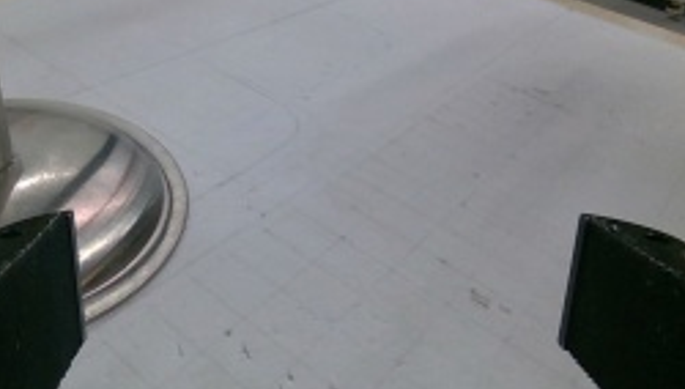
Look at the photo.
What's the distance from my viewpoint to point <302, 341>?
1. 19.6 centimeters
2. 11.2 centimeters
1
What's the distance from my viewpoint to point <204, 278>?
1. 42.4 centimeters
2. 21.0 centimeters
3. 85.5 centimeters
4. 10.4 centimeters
2
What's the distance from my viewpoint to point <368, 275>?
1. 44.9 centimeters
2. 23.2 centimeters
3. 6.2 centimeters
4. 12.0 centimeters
2
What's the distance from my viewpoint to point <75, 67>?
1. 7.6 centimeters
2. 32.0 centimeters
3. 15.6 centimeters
2
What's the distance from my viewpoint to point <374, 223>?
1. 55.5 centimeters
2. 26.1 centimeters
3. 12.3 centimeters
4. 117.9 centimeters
2
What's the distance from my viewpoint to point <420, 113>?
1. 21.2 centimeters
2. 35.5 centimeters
2
